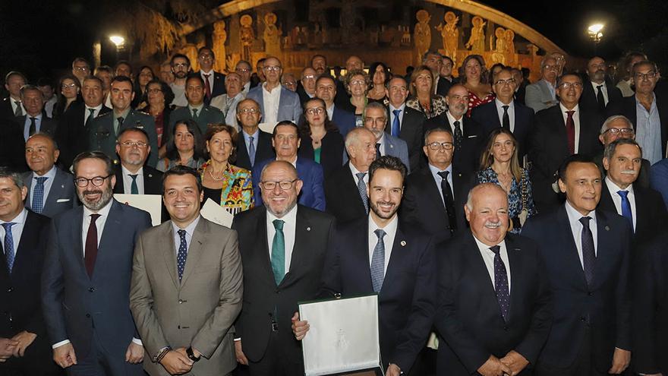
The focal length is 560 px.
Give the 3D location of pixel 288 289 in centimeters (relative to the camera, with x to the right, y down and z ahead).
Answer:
(-34, 75, 410)

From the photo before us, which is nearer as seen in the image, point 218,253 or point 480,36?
point 218,253

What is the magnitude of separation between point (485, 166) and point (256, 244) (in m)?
2.58

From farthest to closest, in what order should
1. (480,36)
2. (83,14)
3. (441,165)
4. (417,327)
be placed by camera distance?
1. (480,36)
2. (83,14)
3. (441,165)
4. (417,327)

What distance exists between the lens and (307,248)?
4.16 meters

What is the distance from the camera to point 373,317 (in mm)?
3521

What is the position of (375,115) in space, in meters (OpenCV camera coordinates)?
(0.45, -0.79, 6.09)

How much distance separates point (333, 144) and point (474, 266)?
2947mm

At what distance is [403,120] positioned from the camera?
700cm

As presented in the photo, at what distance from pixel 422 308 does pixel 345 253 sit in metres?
0.65

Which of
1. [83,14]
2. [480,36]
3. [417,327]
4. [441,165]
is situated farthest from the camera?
[480,36]

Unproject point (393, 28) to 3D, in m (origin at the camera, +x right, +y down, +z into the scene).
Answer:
(2.17, -5.80, 20.22)

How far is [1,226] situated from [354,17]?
17419 millimetres

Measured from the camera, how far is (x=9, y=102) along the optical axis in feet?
27.8

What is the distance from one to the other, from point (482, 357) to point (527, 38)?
61.4 ft

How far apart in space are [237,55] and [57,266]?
1618 cm

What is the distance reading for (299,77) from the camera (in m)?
19.7

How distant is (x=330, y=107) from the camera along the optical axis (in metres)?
7.41

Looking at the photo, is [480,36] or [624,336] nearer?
[624,336]

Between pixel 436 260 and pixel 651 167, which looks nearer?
pixel 436 260

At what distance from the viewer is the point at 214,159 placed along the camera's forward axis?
5621 mm

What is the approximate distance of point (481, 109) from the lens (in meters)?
7.62

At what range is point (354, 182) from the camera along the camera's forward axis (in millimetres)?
5270
